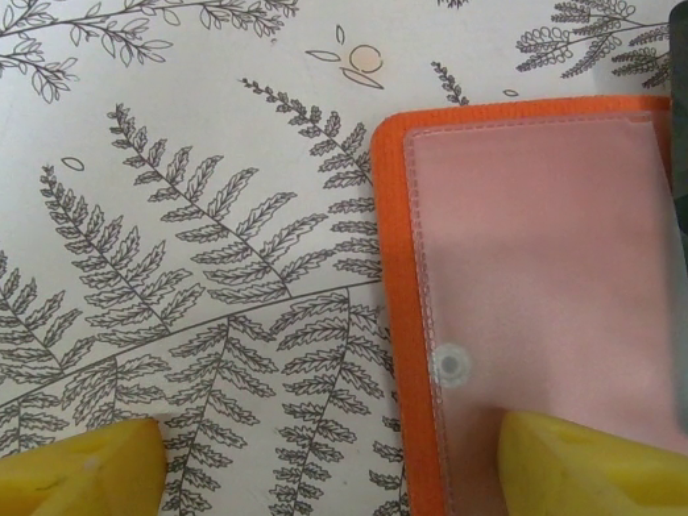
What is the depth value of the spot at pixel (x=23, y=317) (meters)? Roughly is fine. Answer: 0.10
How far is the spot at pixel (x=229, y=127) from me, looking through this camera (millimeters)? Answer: 110
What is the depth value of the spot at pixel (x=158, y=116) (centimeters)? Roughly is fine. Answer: 11
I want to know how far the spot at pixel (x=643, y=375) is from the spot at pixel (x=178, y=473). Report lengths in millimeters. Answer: 91
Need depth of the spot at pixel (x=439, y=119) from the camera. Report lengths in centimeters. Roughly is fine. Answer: 11
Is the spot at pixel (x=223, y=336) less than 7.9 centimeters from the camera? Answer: nope
